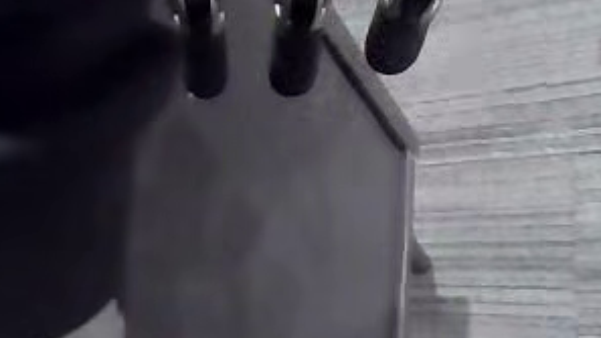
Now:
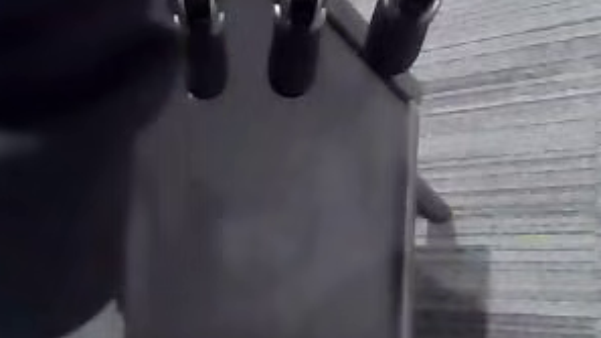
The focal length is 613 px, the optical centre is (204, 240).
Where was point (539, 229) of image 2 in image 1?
[518, 283]
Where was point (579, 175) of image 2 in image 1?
[557, 230]
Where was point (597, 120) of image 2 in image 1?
[575, 178]
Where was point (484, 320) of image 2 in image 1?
out of view
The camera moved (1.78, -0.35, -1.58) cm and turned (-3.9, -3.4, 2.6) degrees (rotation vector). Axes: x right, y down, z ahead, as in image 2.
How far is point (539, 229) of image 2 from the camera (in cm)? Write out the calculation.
Same point in image 1: (518, 283)
Lens distortion: small
Corrected for the turn = (518, 283) rotated by (3.9, 3.4, -2.6) degrees = (566, 226)
Disparity in x = 566 - 539 = 27 px
Pixels from centre = 566 - 204 = 362 px
Depth = (focal length * move right - pixels from centre * move ahead) / disparity = (613 * 1.78 - 362 * (-1.58)) / 27 = (1091.14 - (-571.96)) / 27 = 1663.1 / 27 = 61.6 cm
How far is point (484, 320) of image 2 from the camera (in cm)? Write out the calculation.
Same point in image 1: out of view, so can't triangulate
Estimated depth: about 63.3 cm
